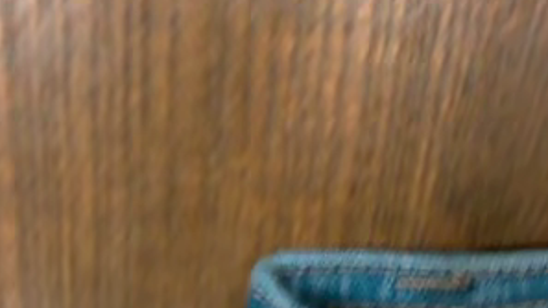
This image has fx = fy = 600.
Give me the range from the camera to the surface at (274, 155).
About 93 millimeters
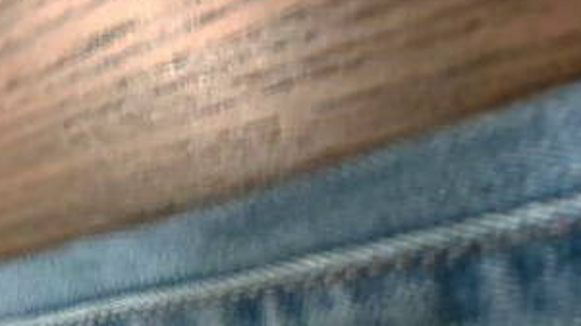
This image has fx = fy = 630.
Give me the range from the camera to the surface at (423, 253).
About 71 millimeters
